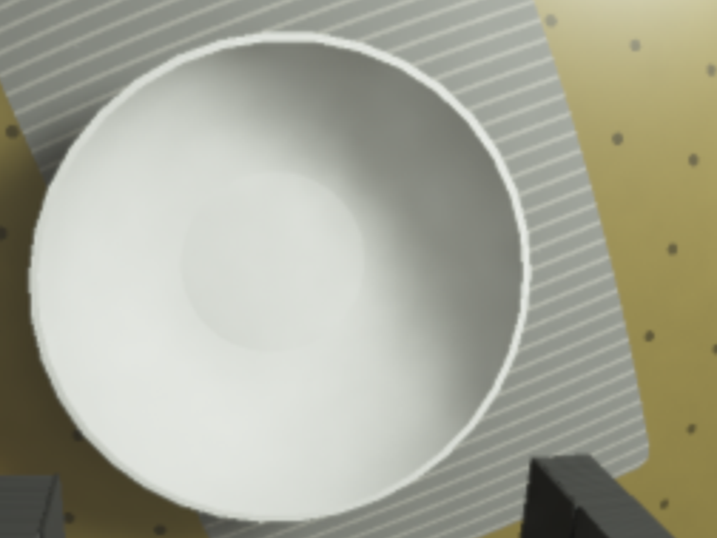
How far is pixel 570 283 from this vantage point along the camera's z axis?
0.419m

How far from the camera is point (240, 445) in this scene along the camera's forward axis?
0.378 meters

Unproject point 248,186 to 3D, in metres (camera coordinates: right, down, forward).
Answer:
(-0.046, -0.035, 0.374)

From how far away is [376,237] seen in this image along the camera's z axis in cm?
39.0

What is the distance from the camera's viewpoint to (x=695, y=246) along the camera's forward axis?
0.430 m

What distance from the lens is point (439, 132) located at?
1.153ft

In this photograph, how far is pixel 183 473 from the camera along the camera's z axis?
0.357 meters

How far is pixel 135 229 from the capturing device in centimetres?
36.1

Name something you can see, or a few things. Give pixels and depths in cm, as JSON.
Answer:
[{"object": "bowl", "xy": [280, 277], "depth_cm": 38.6}]

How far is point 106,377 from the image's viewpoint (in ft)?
1.157

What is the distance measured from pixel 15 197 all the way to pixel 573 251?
0.256m

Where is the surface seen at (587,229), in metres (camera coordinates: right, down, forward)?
(0.110, -0.020, 0.415)
